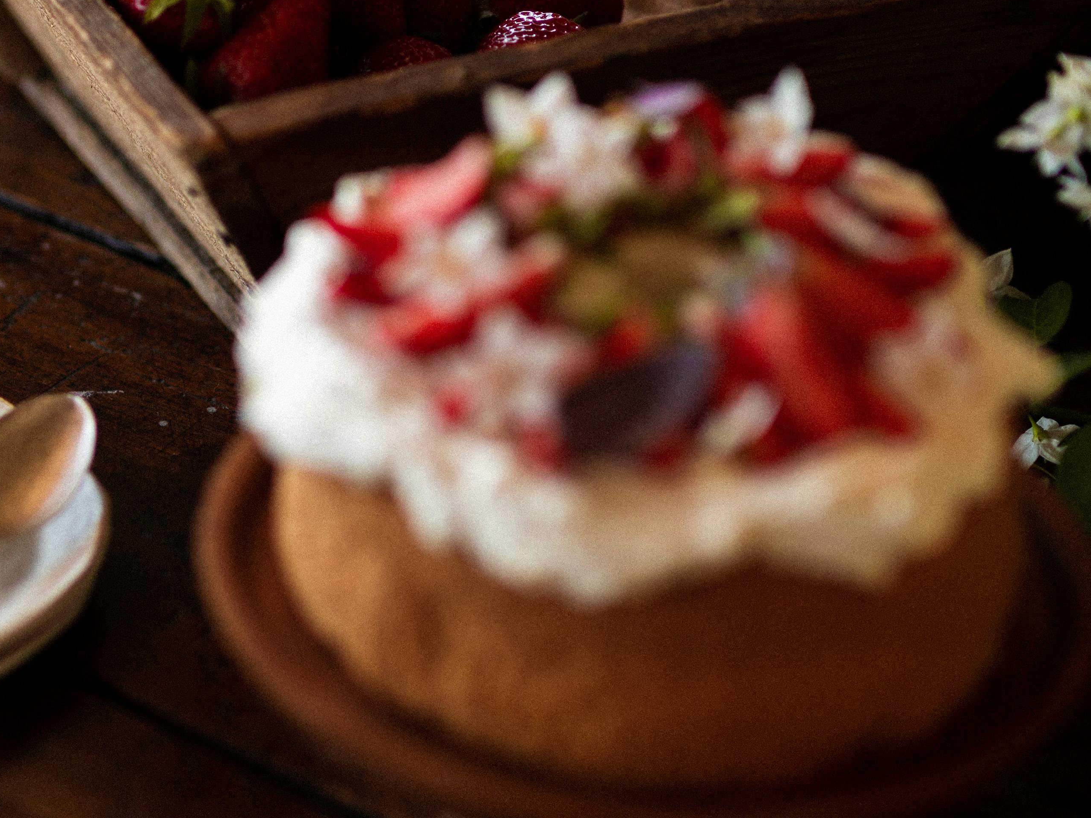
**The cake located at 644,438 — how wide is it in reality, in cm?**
The width across the cake located at 644,438 works out to 20.1 cm.

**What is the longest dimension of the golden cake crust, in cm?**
End to end, the golden cake crust spans about 16.9 cm.

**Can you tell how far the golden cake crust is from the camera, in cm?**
The golden cake crust appears at a camera distance of 64.8 cm.

